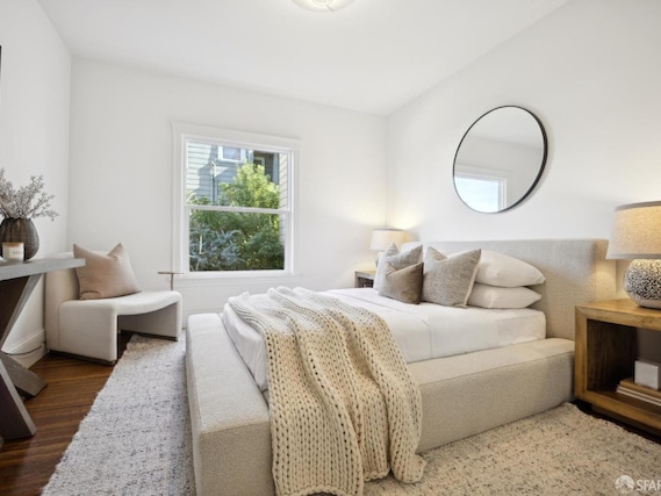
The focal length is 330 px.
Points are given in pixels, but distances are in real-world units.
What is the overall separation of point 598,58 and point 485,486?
2.67 m

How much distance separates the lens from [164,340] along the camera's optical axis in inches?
119

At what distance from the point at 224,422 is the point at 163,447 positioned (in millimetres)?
602

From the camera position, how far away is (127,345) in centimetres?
284

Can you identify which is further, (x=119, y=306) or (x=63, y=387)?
(x=119, y=306)

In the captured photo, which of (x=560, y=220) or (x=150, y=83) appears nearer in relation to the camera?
(x=560, y=220)

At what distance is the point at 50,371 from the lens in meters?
2.31

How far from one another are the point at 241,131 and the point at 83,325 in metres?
2.43

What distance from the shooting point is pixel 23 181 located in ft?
7.55

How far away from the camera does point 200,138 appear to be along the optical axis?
141 inches

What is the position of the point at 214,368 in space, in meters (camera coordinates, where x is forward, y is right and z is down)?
(1.52, -0.54, 0.56)

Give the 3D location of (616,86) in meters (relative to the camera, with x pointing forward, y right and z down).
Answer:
(2.19, 1.84, -1.04)

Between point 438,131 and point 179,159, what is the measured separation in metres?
2.79

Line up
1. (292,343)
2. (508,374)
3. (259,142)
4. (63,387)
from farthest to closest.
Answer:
(259,142) > (63,387) > (508,374) > (292,343)

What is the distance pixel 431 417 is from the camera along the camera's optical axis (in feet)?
4.89

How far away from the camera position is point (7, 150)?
6.84ft

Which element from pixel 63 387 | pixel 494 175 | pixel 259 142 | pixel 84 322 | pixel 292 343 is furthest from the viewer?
pixel 259 142

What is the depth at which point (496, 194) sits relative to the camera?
295cm

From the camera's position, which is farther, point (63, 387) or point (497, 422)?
point (63, 387)

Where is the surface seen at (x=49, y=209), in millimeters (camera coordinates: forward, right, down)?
(2748, -2382, -325)

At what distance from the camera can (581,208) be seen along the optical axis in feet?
7.80

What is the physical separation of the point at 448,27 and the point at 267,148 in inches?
84.7

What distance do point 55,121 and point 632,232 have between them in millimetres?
4137
